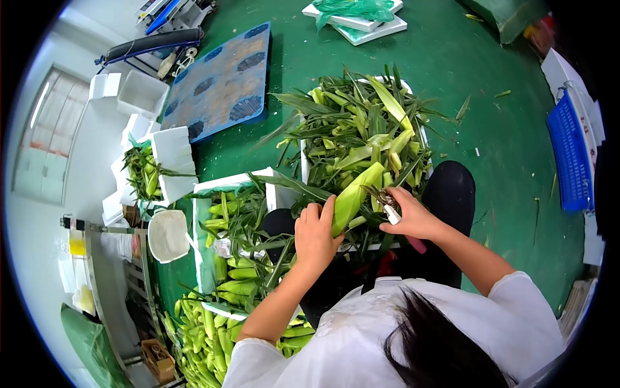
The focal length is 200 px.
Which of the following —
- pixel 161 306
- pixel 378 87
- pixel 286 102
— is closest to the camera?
pixel 378 87

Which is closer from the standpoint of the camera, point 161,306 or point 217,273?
point 217,273

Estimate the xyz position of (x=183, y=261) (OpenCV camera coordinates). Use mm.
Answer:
(-959, 552, 1256)

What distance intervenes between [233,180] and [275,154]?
35.4cm

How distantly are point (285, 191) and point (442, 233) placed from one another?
24.67 inches

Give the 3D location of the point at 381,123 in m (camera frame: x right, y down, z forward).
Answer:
(0.224, -0.201, 0.542)

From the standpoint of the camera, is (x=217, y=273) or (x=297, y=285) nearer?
(x=297, y=285)

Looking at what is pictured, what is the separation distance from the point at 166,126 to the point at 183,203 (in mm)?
781

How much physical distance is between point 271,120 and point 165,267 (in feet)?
5.117

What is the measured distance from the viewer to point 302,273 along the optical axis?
0.366 meters

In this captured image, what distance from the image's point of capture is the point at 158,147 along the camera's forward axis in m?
0.897

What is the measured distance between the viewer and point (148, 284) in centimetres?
122.2

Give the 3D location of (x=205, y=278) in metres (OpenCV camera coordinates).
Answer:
(-0.491, 0.427, 0.803)

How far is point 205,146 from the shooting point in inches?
52.32

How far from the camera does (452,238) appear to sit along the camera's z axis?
289 mm

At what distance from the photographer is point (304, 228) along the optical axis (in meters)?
0.396

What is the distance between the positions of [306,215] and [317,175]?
0.673 feet

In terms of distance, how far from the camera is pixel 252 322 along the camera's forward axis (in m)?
0.340

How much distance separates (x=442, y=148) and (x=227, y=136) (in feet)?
4.290

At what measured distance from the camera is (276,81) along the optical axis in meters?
1.172

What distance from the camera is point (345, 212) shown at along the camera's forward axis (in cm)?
39.2

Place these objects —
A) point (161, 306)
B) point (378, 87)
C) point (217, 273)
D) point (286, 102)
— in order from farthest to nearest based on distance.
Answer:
point (161, 306)
point (217, 273)
point (286, 102)
point (378, 87)

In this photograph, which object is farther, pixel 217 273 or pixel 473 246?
pixel 217 273
